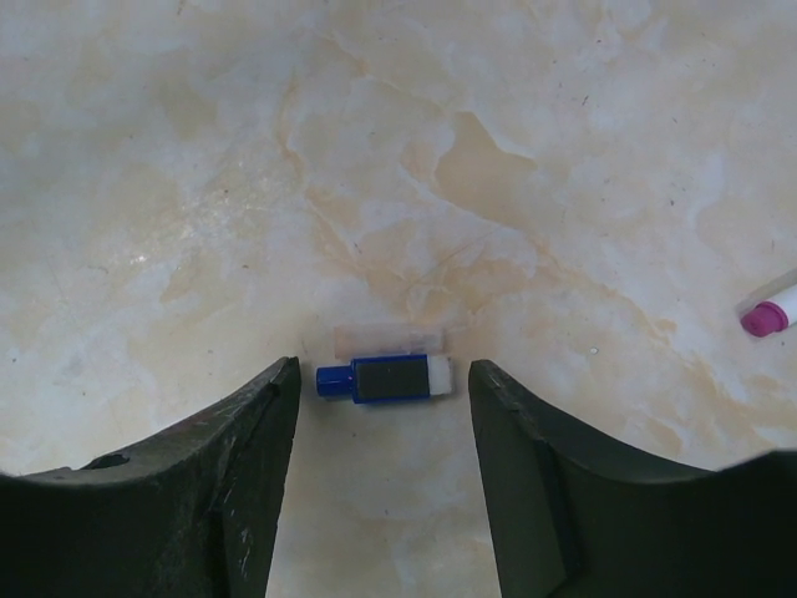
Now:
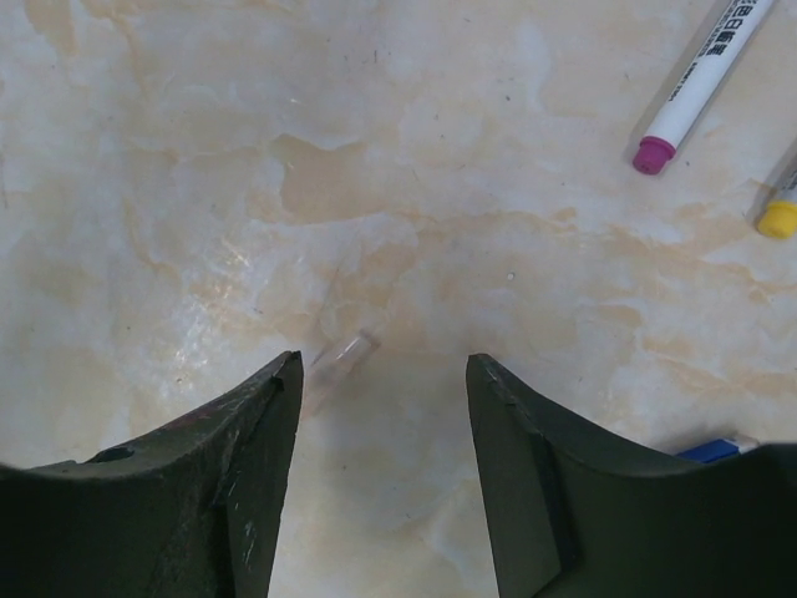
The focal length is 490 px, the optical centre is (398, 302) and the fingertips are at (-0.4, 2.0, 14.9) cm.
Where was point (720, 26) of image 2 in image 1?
out of view
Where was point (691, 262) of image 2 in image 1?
[744, 425]
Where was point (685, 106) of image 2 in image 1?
out of view
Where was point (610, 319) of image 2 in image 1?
[655, 435]
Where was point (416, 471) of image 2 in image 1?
[419, 474]
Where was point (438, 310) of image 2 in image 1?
[518, 343]
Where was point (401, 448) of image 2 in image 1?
[416, 447]
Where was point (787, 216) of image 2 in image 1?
out of view
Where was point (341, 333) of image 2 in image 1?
[423, 313]
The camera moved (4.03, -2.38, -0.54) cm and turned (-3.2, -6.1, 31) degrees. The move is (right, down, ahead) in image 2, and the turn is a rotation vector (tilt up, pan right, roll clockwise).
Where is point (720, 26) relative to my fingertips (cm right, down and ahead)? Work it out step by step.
Match in image 1: out of view, so can't triangulate
Estimated depth ~ 14.4 cm
Right of the camera ~ 9.6 cm
Down from the camera ~ -8.2 cm
Offset = (right, down, depth) - fingertips = (9.6, -8.2, 14.4) - (-0.4, 2.0, 14.9) = (10.0, -10.2, -0.5) cm
Would the fingertips close on that exact spot? no
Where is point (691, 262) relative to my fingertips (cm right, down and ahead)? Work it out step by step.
Match in image 1: (744, 425)
Lens distortion: small
Corrected for the turn = (744, 425) rotated by (3.2, 6.1, -31) degrees = (835, 181)
Parallax in x = 835 - 691 = 144 px
Pixels from centre = 835 - 398 = 437 px
Depth = (focal length * move right - pixels from centre * move ahead) / parallax = (490 * 4.03 - 437 * (-0.54)) / 144 = (1974.7 - (-235.98)) / 144 = 2210.68 / 144 = 15.4 cm
Right of the camera ~ 9.4 cm
Down from the camera ~ -1.3 cm
Offset = (right, down, depth) - fingertips = (9.4, -1.3, 15.4) - (-0.4, 2.0, 14.9) = (9.8, -3.3, 0.5) cm
Would the fingertips close on that exact spot? no
